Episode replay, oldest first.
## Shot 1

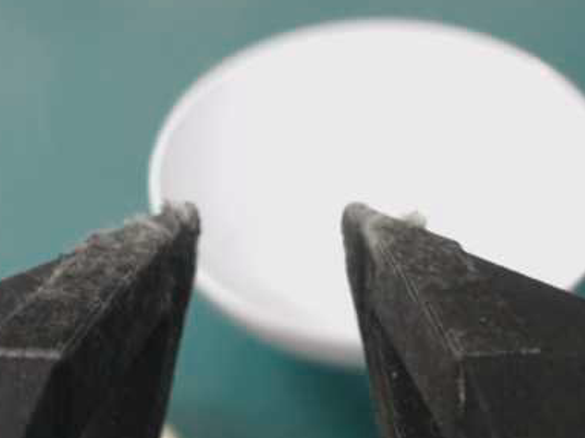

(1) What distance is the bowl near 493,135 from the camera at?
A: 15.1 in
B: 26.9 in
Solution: A
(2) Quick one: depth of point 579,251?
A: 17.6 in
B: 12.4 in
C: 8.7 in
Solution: B
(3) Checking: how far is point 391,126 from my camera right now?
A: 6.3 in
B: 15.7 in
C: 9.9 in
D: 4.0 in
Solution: B
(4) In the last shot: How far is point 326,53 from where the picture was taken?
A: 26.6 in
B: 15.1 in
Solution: B
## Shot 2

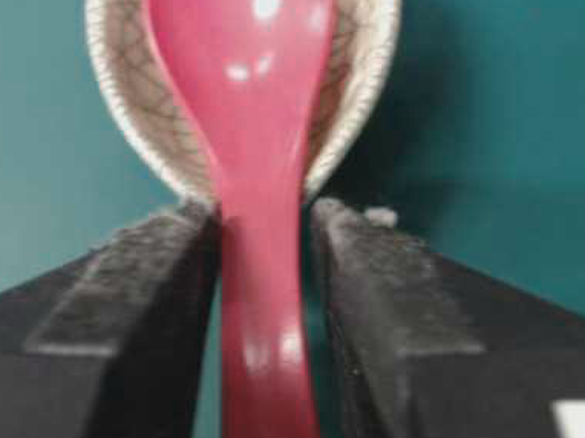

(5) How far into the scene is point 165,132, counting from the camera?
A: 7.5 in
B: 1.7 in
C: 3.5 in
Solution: A
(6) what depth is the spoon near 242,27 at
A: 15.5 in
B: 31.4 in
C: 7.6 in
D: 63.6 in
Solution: C
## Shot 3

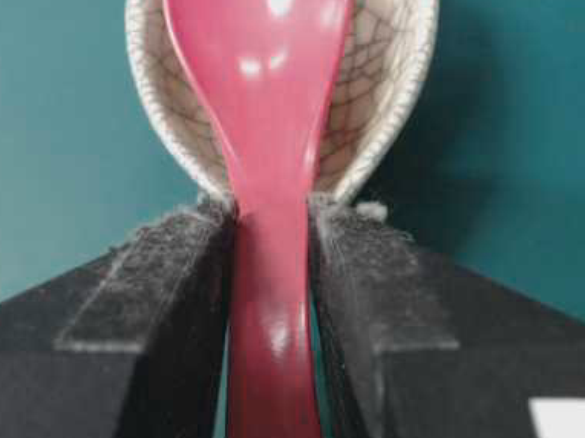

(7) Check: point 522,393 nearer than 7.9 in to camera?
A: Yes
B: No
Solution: A
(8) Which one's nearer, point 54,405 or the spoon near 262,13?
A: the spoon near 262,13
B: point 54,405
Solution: B
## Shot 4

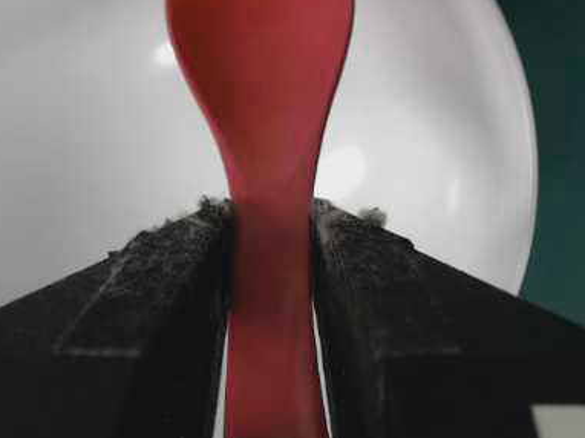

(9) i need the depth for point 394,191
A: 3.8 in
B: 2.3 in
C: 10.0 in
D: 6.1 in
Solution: C
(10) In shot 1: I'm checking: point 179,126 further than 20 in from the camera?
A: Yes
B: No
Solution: B
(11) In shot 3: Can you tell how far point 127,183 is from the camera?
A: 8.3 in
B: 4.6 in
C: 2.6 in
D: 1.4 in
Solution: A
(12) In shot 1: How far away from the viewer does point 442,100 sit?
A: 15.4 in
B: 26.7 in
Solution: A
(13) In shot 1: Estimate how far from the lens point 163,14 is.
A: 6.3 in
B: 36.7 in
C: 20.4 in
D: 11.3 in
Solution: C
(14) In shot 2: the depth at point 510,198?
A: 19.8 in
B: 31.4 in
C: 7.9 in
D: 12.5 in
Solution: C
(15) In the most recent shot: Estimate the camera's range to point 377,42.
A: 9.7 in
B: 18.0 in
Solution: A
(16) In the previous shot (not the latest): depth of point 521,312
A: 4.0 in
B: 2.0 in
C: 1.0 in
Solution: A
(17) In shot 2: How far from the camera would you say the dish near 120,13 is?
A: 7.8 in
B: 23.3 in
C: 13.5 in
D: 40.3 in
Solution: A
